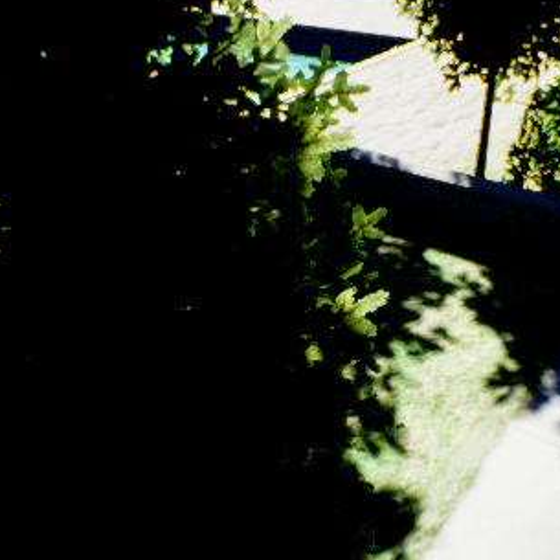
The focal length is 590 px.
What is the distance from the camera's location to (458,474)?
469 centimetres

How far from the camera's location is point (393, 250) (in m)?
7.94

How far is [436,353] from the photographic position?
20.1 ft

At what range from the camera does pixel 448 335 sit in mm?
6354

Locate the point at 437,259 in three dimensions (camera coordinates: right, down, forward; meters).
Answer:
(2.12, -0.25, 7.66)

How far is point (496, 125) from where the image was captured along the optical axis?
11602 mm

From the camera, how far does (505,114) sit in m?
12.1

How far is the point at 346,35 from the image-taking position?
19705mm

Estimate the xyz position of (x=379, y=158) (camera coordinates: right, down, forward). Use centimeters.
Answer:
(148, -174, 853)

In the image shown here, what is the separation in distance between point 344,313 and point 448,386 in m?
2.20

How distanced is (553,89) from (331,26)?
13720mm

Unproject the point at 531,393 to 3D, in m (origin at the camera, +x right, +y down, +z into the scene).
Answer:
(2.42, 1.10, 5.37)

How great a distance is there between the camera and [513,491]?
4.51 meters

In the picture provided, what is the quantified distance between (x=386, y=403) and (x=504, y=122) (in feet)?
27.4

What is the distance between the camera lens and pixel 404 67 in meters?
15.6
